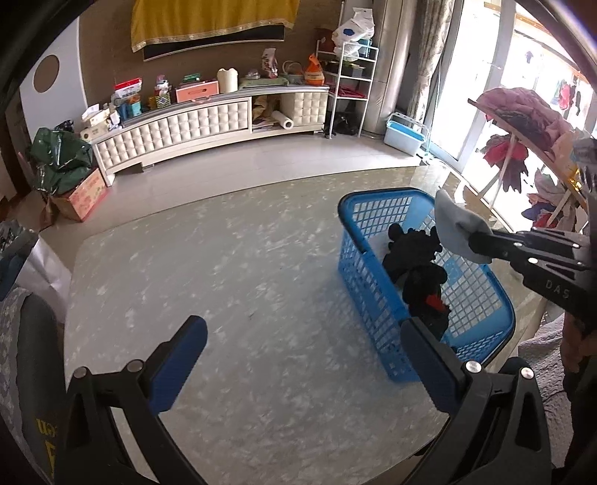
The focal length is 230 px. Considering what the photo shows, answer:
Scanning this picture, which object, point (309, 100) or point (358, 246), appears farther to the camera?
point (309, 100)

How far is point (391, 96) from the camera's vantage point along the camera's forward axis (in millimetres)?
1531

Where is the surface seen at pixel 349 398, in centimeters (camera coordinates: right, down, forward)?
(6.7, 20.7, 26.1)

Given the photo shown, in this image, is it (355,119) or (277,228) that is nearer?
(277,228)

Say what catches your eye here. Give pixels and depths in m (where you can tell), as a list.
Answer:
- marble table (224, 284): 0.365 m
- white TV cabinet (209, 123): 1.269 m
- blue plastic basket (373, 269): 0.241 m
- clothes rack (542, 158)

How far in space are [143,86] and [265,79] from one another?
0.85 m

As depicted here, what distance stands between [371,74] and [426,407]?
1993 mm

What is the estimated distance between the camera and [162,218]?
1.461 feet

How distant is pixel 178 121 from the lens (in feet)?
3.74

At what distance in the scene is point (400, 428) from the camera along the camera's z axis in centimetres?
22.7

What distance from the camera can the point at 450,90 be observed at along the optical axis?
1.34m

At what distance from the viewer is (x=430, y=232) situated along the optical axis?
339mm

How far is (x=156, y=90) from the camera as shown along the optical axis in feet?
3.03

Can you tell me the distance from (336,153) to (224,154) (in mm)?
800

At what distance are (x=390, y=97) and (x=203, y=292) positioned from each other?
6.738 ft

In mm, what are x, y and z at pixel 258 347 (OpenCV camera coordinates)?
(-61, 142, 302)

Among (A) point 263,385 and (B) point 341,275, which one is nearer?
(A) point 263,385

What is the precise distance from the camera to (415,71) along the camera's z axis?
4.532 ft
